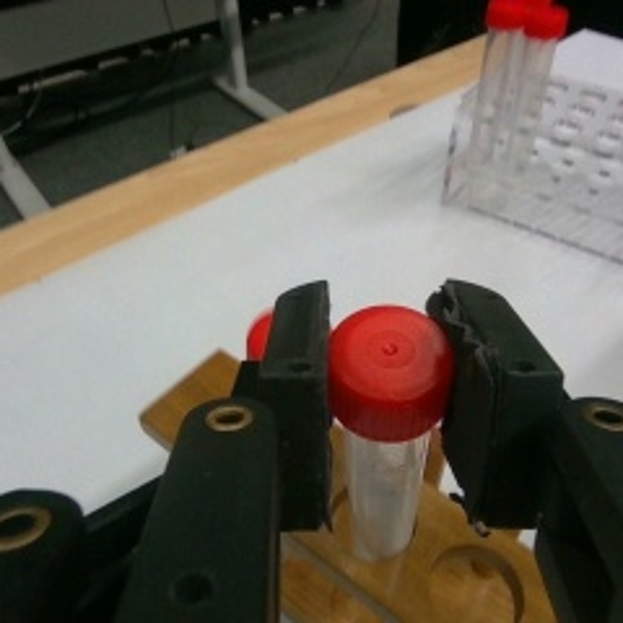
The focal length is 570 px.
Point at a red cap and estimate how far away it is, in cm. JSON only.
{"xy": [390, 356], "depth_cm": 9.0}
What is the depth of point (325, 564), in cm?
14.1
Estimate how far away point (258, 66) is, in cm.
203.7
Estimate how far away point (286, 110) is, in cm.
178.5
